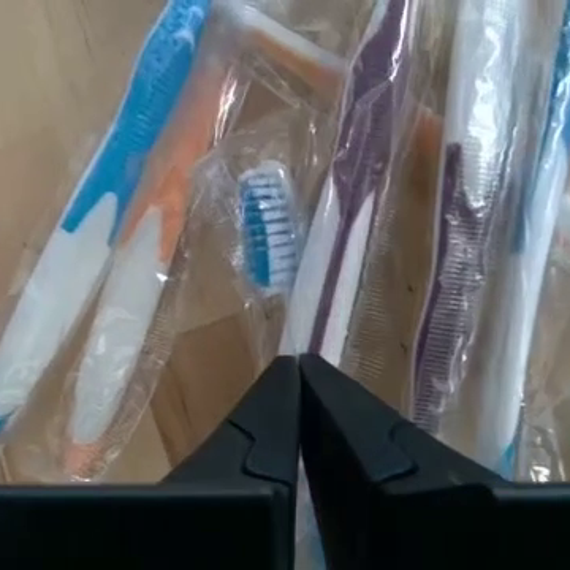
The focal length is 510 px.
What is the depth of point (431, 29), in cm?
11.2
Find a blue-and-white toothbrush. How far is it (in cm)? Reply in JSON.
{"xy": [72, 266], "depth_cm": 11.6}
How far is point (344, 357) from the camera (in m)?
0.116
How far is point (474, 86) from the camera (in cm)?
10.0
